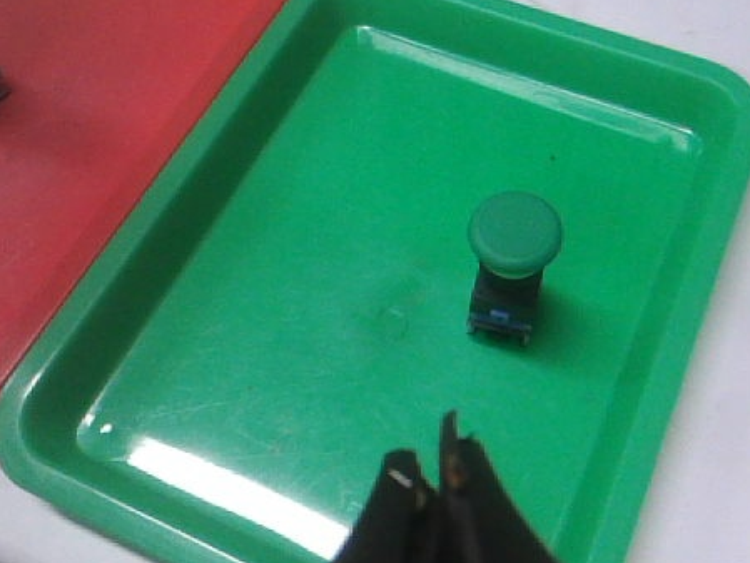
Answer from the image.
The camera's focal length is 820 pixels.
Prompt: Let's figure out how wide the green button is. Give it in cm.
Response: 4 cm

